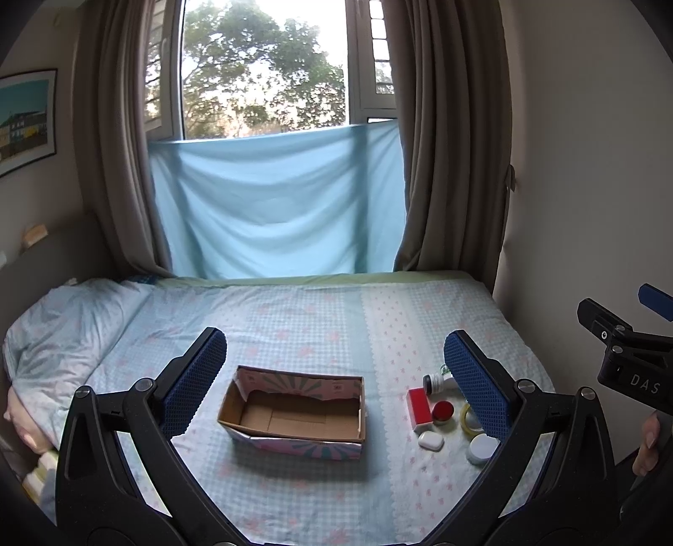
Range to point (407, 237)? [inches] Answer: About 42.9 in
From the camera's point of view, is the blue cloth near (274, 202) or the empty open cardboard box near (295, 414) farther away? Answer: The blue cloth
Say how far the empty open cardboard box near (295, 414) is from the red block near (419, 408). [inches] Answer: About 12.1 in
